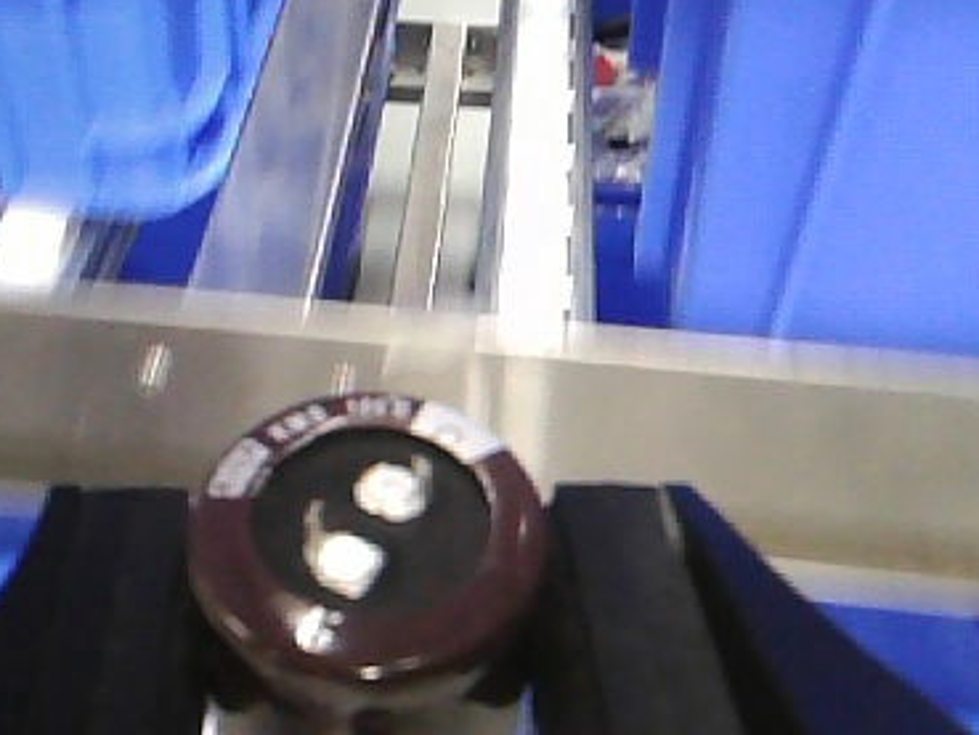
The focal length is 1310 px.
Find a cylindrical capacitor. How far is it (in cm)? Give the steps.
Pixel: (364, 532)
Opposite edges: (226, 648), (513, 648)
Span in pixels = 513 − 226 = 287 px
Real span ≈ 2.0 cm
Distance from the camera = focal length × real span ÷ span in pixels = 1310 × 2.0 ÷ 287 = 9.1 cm
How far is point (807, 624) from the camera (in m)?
0.09
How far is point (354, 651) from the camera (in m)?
0.09
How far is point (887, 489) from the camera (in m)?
0.38
